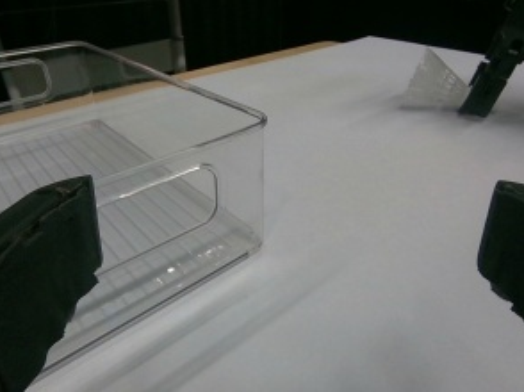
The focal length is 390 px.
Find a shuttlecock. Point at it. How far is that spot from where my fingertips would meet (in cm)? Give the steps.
Where the fingertips would meet: at (286, 204), depth ≈ 11.4 cm
Shuttlecock: at (432, 81), depth ≈ 38.8 cm
Forward = object depth - fingertip depth = 38.8 - 11.4 = 27.4 cm
Right of the fingertips ≈ 17.1 cm
Down from the fingertips ≈ -10.6 cm
Straight-line distance = √(forward² + right² + down²) = √(27.4² + 17.1² + (-10.6)²) = 34.0 cm
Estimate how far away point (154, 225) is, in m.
0.24
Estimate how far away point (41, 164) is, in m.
0.31
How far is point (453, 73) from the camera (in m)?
0.38
